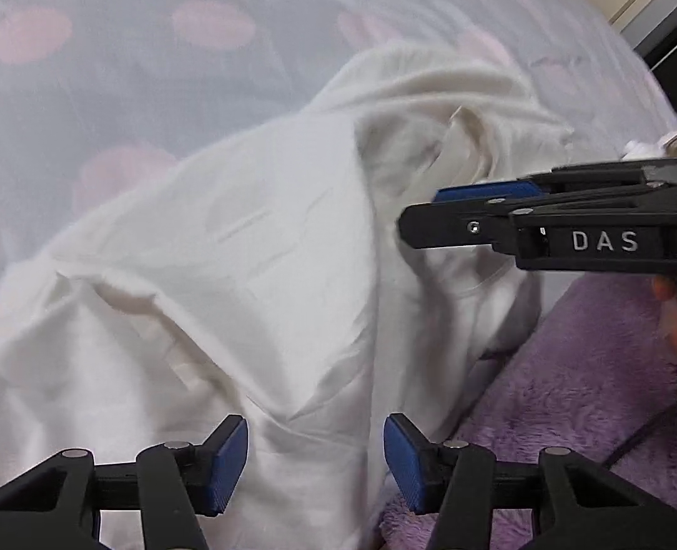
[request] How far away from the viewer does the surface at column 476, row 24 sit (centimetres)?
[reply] Its depth is about 46.5 centimetres.
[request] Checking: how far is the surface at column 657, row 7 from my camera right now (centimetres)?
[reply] Estimated at 123.5 centimetres.
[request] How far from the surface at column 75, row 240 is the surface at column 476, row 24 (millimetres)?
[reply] approx 482 millimetres
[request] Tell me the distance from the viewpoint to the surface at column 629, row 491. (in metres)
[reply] It's 0.070 metres away.
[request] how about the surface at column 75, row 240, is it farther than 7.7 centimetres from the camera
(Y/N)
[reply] Y
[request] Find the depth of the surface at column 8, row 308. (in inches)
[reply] Looks like 6.6 inches.
